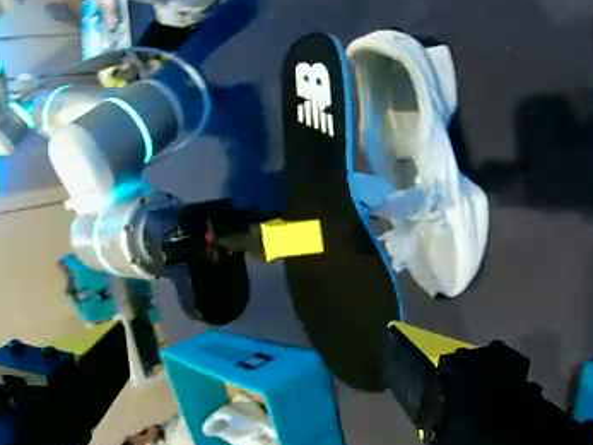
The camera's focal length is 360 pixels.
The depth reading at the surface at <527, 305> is 349 millimetres.
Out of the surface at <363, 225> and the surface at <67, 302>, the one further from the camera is the surface at <67, 302>.
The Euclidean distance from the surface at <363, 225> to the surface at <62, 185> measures 2264 millimetres.
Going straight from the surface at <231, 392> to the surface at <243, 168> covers 563 millimetres.
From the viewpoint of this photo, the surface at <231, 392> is 827 millimetres away.
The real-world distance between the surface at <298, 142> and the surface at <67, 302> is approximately 2435 millimetres.
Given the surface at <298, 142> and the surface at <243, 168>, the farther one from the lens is the surface at <243, 168>.
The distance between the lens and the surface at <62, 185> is 1909 millimetres.
